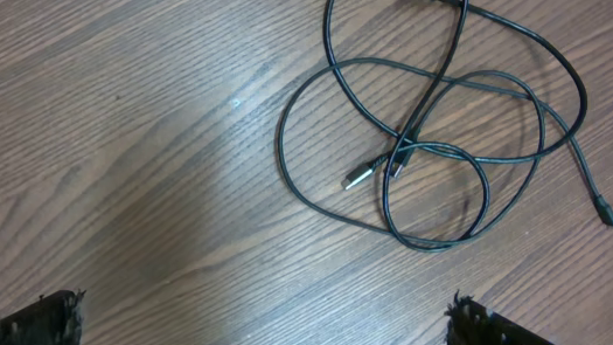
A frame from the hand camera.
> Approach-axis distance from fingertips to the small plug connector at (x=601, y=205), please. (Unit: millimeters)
About 251 mm.
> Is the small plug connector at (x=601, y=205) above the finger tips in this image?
Yes.
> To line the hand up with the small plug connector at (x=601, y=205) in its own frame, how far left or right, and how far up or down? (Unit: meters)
Right 0.326 m / down 0.111 m.
